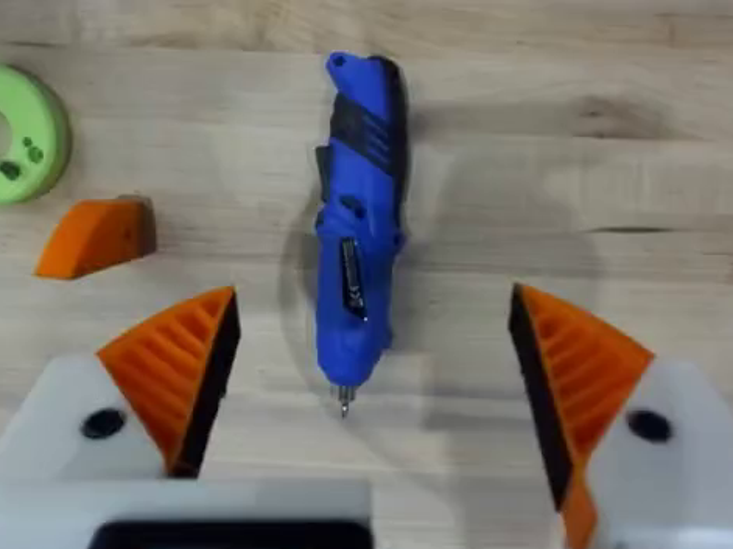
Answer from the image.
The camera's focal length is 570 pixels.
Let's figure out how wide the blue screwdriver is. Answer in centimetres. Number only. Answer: 5.3
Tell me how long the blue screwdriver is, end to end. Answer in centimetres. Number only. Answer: 19.7
